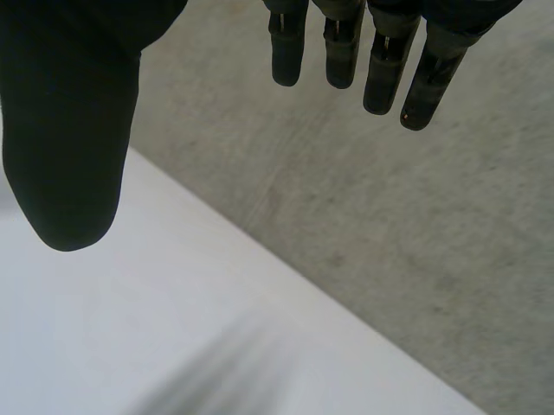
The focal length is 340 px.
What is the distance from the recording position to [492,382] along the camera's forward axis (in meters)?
0.60

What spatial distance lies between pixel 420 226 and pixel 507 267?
0.16 meters

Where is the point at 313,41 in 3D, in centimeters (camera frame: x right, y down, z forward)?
(7.9, -32.3, 67.2)

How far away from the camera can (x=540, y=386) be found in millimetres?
577

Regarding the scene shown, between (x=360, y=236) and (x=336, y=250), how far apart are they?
0.187 feet

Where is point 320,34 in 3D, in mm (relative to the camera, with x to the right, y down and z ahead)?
(92, -335, 666)

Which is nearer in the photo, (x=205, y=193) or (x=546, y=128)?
(x=546, y=128)

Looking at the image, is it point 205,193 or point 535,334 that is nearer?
point 535,334

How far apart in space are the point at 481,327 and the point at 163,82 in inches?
33.29

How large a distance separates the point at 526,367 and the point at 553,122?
0.41 m

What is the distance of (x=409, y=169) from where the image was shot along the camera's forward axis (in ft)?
2.06

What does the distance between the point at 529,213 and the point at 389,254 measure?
0.24 metres

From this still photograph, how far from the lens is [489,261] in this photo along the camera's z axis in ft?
1.94

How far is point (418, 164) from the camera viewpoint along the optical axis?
62.1 cm

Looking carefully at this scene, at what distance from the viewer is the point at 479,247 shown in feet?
1.95

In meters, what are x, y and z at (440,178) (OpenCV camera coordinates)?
(0.298, -0.047, 0.609)

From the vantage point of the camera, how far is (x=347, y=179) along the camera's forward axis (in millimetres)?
672

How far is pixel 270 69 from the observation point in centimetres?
71.2

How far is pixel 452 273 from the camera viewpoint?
0.61m

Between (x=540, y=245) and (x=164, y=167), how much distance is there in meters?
0.78
